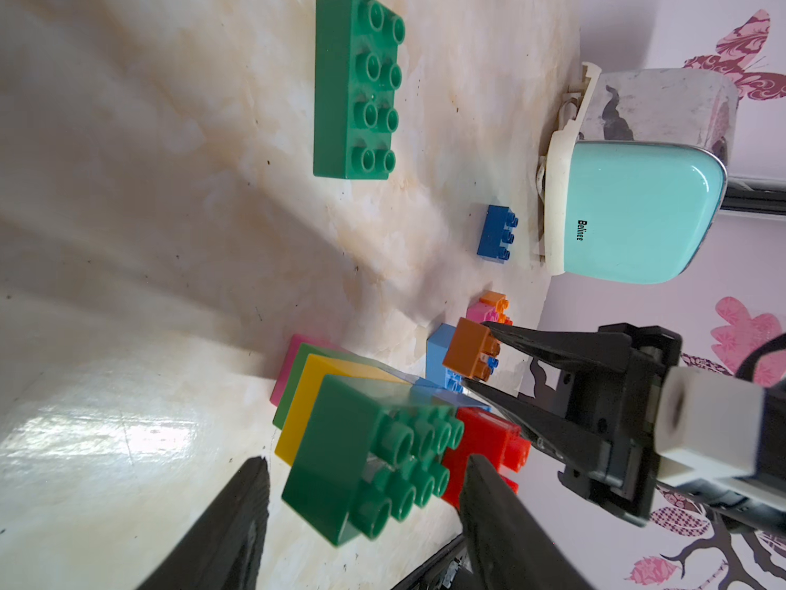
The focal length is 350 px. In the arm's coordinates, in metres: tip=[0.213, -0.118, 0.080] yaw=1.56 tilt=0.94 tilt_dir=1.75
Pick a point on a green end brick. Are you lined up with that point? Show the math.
Green end brick: at (360, 32)
Going straight down, the gripper lands at: (361, 479)
Gap right in the image ≈ 0.061 m
Gap up in the image ≈ 0.119 m
Image right, in the arm's axes = (cos(yaw), sin(yaw)) = (cos(1.56), sin(1.56)) = (0.011, 1.000)
Image up, in the arm's axes = (-sin(yaw), cos(yaw)) = (-1.000, 0.011)
Move = gap right × image right + gap up × image up = 0.061 × (0.011, 1.000) + 0.119 × (-1.000, 0.011) = (-0.118, 0.062) m
Goal = tip + move = (0.213, -0.118) + (-0.118, 0.062) = (0.095, -0.056) m
Distance to move = √((-0.118)² + 0.062²) = 0.133 m
Lined up (within 0.02 m)? 0.133 ≥ 0.02, so no
